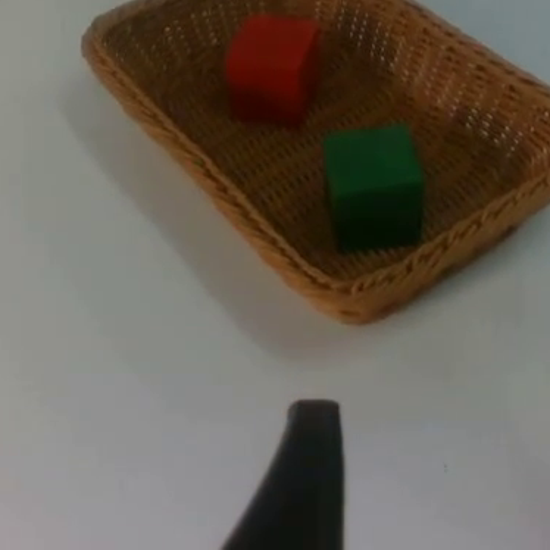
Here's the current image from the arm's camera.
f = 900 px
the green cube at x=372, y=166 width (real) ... 0.050 m
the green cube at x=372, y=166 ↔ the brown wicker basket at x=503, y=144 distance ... 0.099 m
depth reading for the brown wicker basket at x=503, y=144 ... 0.538 m
